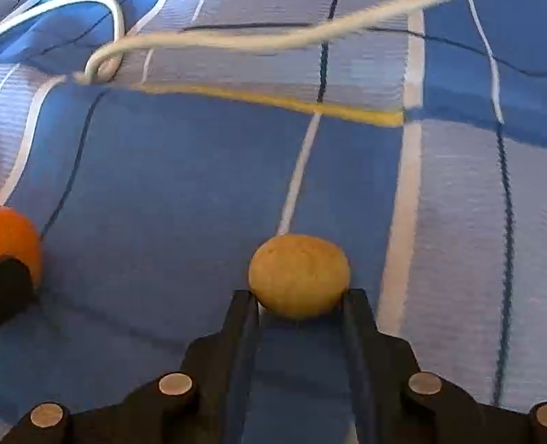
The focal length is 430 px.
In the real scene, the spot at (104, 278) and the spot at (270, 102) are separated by 0.099 m, point to point.
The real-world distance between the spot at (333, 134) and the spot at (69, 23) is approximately 0.223 m.
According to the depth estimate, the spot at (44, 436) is 0.065 m from the camera.
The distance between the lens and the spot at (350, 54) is 0.179 m.
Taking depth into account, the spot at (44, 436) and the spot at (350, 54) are 0.180 m apart.
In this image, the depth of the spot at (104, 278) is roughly 0.143 m.
